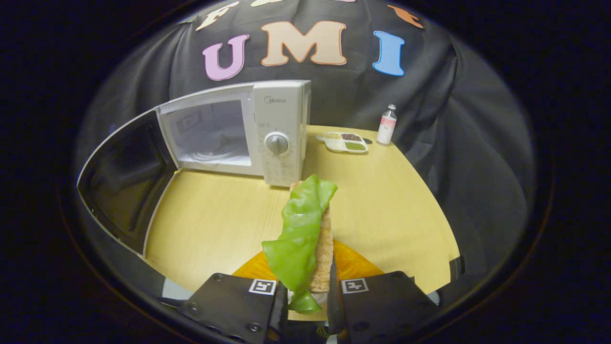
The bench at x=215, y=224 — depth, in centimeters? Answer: 28.2 cm
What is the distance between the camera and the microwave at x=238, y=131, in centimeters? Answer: 33.7 cm
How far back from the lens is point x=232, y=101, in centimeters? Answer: 26.3 cm
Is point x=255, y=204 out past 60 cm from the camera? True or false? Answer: False
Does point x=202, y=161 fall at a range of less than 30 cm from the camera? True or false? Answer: False
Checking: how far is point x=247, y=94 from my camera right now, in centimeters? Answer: 24.4 cm
